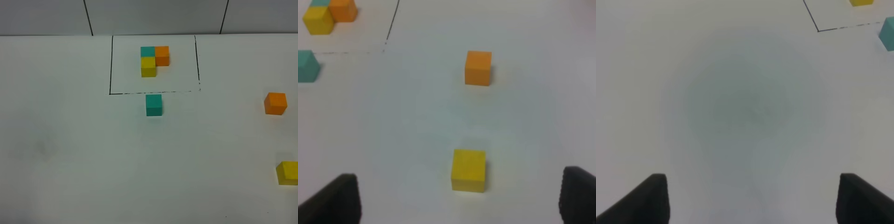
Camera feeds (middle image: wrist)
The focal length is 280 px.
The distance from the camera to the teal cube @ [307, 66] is 0.447 metres.
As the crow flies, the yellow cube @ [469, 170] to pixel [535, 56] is 0.259 metres.
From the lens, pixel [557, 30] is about 0.516 metres away.
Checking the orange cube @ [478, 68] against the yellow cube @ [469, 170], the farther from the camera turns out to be the orange cube.
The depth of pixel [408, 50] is 0.500 metres.
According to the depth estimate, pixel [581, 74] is 0.453 metres from the camera.
